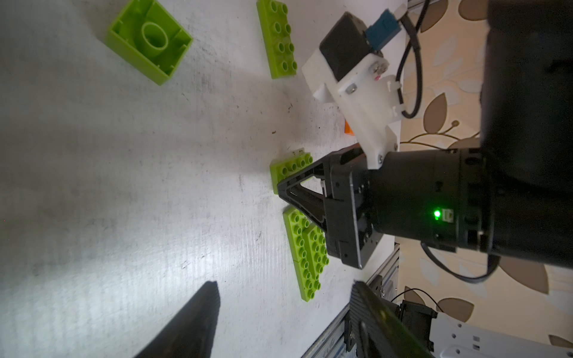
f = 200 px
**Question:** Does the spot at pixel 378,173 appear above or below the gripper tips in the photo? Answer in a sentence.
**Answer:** In the photo, the spot at pixel 378,173 is above the gripper tips.

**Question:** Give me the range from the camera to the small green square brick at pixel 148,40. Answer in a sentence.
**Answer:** The small green square brick at pixel 148,40 has a depth from the camera of 116 millimeters.

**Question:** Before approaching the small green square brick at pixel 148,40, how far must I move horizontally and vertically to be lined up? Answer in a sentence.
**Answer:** Aligning the claw with the small green square brick at pixel 148,40 in the gripper frame takes 80 millimeters to the left and 103 millimeters up.

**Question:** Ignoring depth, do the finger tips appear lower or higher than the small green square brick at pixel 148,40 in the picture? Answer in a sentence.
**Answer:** In the picture, the finger tips appear lower than the small green square brick at pixel 148,40.

